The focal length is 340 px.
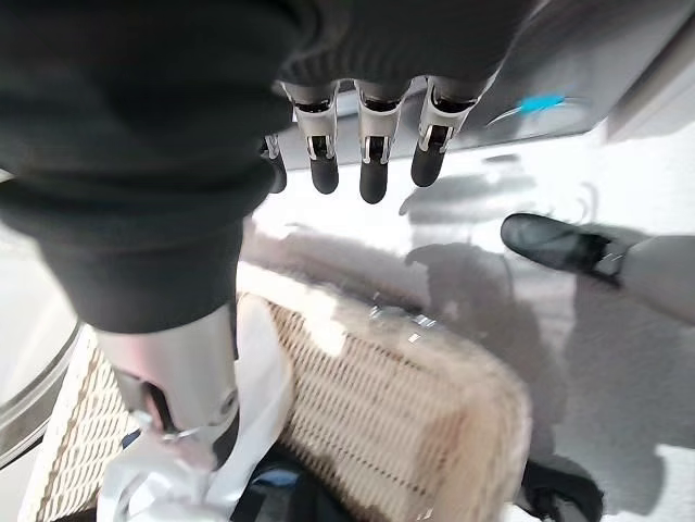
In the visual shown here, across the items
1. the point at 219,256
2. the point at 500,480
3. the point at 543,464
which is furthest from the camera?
the point at 543,464

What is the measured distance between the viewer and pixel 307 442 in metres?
0.287

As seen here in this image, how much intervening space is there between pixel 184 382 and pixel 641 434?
0.618 metres

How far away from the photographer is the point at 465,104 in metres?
0.116

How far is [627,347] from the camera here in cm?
46.7

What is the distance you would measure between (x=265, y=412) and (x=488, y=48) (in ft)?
0.857

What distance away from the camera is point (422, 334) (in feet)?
0.699

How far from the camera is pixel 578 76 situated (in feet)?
0.992

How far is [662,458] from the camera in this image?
0.448 m

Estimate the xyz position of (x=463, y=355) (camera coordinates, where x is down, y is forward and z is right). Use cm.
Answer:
(4.6, 20.3, 7.7)

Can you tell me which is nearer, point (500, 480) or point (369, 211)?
point (500, 480)

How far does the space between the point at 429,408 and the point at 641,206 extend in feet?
1.443

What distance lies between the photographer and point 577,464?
1.587 ft

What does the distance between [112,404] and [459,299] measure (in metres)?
0.470

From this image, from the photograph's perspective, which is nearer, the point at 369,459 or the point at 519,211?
the point at 369,459

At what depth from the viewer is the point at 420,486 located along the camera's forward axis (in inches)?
10.13

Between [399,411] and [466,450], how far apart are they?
2.11 inches

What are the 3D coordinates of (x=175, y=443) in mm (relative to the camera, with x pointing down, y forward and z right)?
(38, 80, -36)

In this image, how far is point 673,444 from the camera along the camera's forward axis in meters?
0.444

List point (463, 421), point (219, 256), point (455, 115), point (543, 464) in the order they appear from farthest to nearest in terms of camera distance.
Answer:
point (543, 464)
point (463, 421)
point (455, 115)
point (219, 256)

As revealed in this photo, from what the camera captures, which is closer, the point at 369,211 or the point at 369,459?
the point at 369,459

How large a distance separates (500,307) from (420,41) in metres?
0.526

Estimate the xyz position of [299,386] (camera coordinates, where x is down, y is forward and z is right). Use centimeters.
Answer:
(9.4, 29.7, -2.8)
